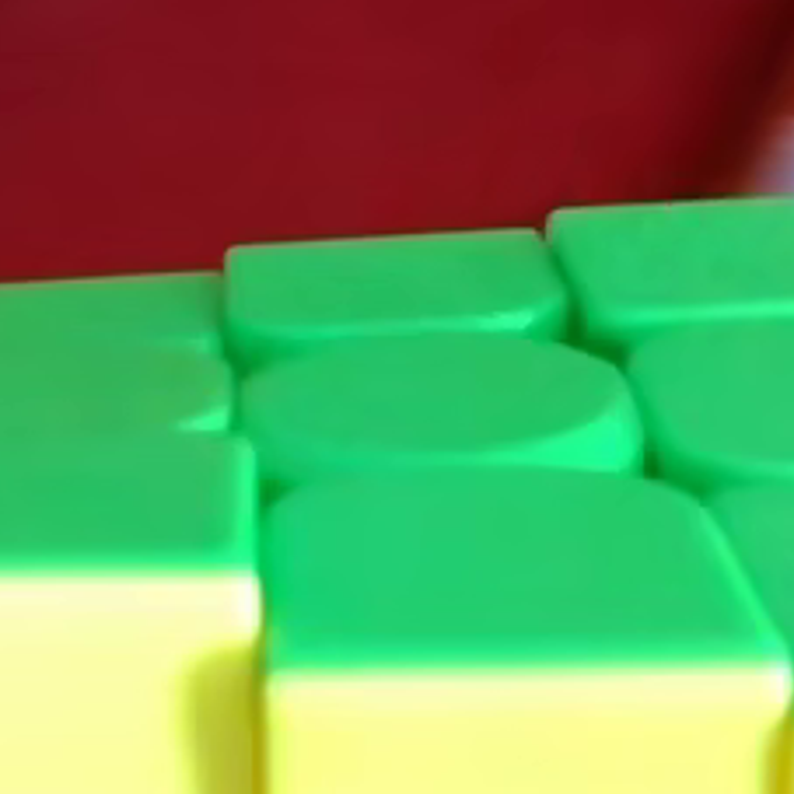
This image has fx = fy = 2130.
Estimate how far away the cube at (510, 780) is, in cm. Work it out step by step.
True size ≈ 1.6 cm
Edges: (267, 780), (764, 780)
Apparent size = 764 − 267 = 497 px
Distance from the camera = focal length × true size / apparent size = 2130 × 1.6 / 497 = 6.9 cm
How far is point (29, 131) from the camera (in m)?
0.309
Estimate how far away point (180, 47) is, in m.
0.317
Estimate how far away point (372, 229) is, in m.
0.328
